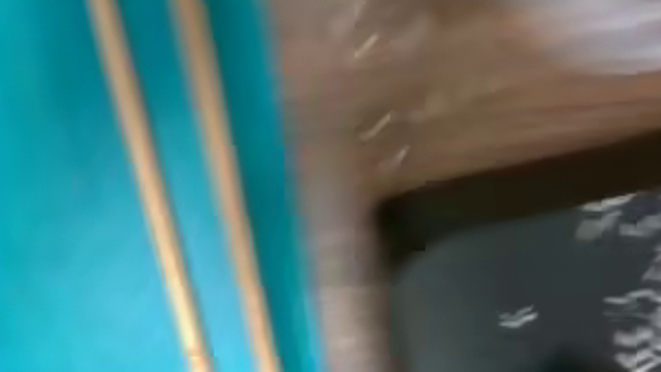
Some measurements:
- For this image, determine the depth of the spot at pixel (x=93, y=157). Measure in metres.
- 0.225 m.
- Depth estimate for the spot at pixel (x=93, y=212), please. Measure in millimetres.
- 233 mm.
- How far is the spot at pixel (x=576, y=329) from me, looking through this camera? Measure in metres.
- 0.288 m.
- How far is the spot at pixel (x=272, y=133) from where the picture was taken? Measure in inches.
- 9.1 in.
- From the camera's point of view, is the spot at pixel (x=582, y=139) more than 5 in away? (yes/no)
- Yes.
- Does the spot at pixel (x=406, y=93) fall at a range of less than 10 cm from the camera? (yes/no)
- No.
